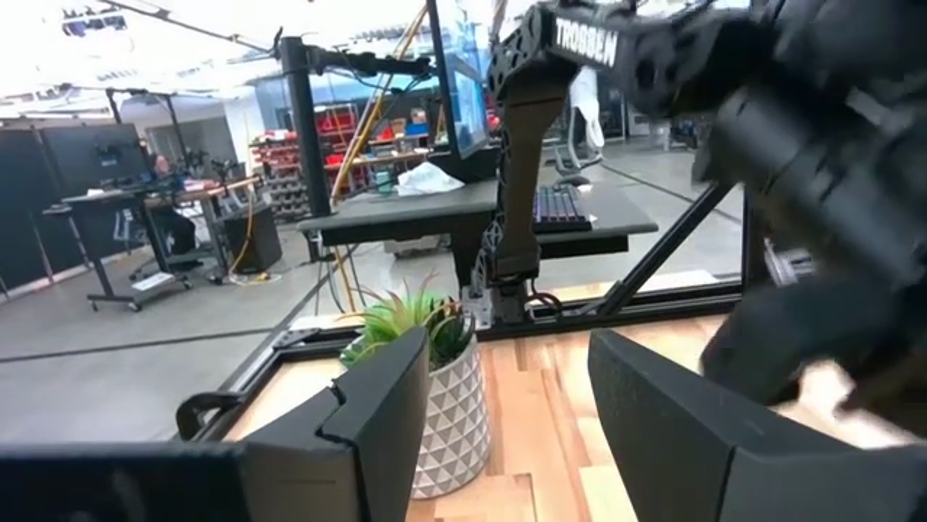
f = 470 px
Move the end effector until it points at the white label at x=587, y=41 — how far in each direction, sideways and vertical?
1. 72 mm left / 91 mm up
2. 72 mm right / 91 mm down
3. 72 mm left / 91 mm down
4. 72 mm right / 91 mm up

4. 72 mm right / 91 mm up

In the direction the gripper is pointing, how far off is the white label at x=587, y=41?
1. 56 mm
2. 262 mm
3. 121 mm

2. 262 mm

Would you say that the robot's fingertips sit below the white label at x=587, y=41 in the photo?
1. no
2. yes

2. yes

